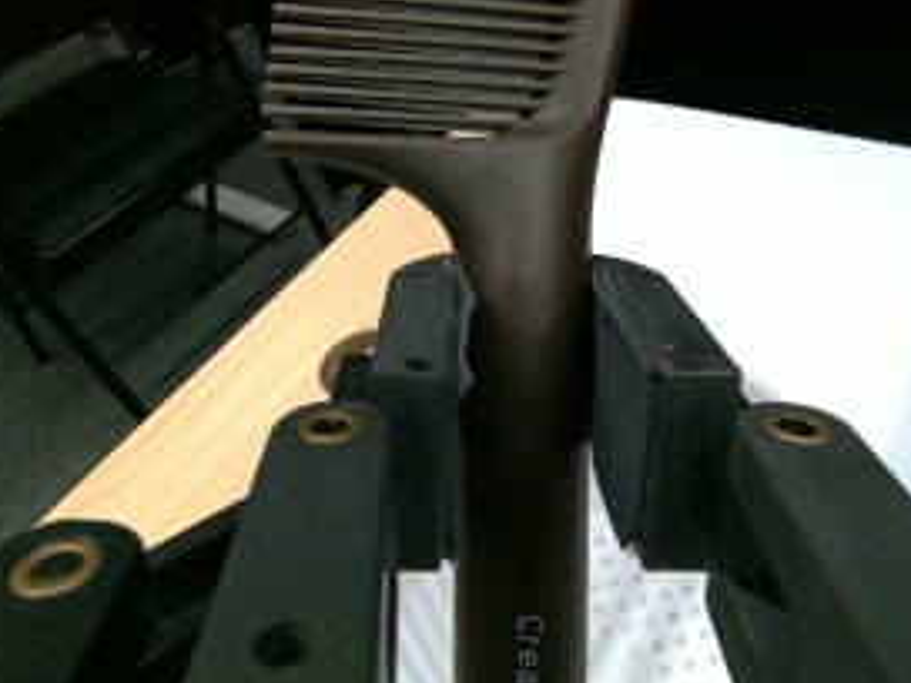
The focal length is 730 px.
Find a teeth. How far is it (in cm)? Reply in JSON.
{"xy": [427, 1], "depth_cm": 9.9}
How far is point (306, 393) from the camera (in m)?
0.377
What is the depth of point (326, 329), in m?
0.407
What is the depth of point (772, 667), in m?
0.068
